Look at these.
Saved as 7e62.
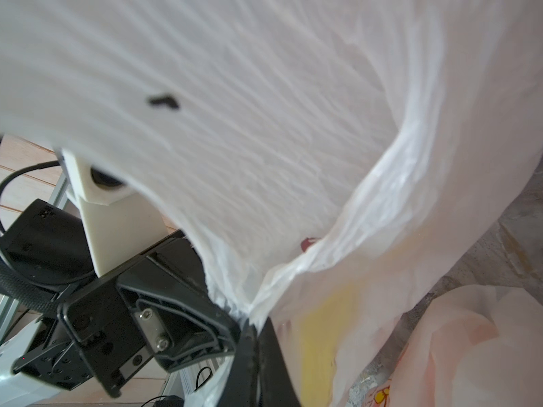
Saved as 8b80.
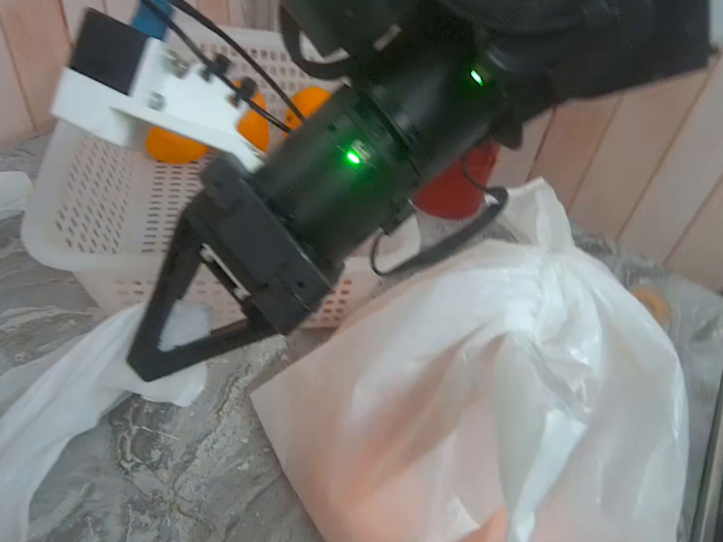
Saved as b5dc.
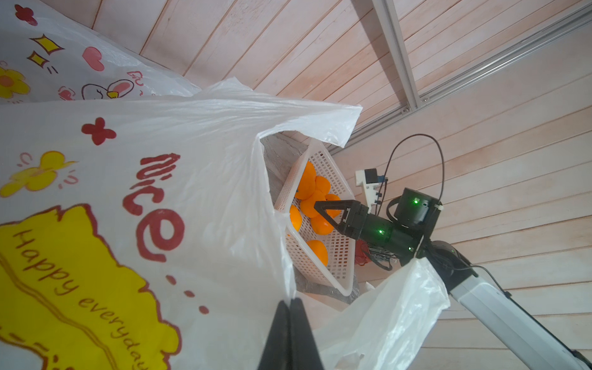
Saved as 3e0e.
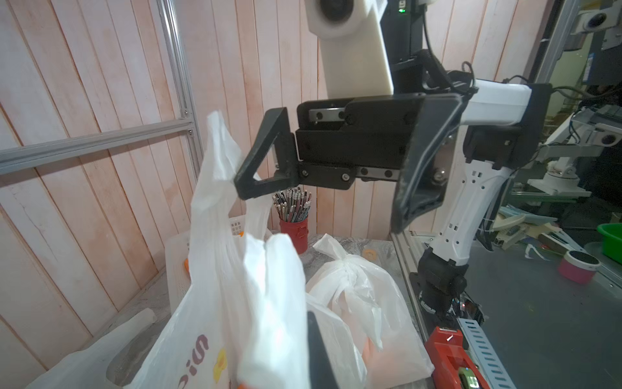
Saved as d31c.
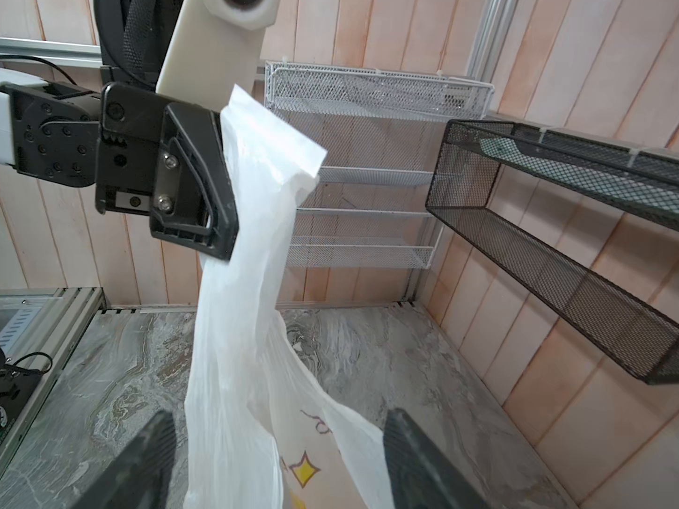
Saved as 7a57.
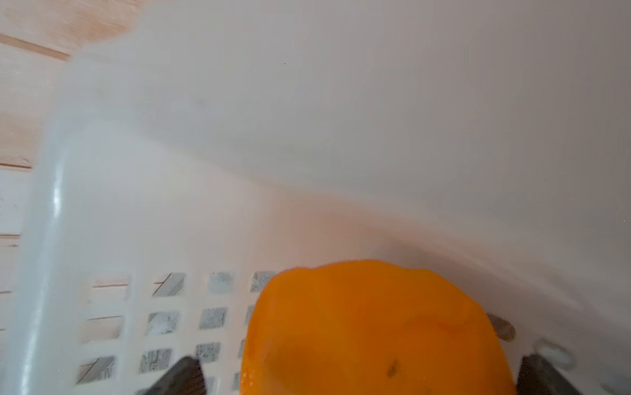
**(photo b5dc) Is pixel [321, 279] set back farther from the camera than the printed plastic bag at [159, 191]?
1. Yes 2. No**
1

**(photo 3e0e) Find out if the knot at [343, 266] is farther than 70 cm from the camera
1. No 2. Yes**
1

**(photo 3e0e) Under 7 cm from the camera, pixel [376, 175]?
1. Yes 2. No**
2

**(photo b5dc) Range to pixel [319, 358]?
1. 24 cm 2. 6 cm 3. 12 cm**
2

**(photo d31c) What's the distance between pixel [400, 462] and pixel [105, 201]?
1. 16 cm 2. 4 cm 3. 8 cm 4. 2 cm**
1

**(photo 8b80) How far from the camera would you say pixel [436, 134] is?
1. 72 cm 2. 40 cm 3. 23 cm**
3

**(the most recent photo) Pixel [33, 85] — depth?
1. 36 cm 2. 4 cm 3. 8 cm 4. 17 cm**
4

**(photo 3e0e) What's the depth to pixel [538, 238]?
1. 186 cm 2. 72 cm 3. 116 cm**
2

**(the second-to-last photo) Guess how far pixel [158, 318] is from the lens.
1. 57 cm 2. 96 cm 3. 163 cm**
1

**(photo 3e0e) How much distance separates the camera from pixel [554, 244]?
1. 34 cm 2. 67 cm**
2

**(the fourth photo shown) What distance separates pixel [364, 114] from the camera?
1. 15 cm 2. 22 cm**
1

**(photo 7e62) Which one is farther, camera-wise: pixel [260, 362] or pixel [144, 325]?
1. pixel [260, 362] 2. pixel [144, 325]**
2

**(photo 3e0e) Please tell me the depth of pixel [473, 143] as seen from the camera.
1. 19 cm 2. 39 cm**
2

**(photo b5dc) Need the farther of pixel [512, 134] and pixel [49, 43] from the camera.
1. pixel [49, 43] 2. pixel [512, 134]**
2

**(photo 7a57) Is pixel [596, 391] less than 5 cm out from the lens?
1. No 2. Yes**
1

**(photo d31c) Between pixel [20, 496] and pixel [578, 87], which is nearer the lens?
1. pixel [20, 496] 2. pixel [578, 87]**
1

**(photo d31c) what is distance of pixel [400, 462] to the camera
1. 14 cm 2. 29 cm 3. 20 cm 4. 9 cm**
4

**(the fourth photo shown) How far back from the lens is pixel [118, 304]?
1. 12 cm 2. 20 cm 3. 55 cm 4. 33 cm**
3

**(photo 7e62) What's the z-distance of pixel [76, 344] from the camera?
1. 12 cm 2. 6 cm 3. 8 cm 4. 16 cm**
1

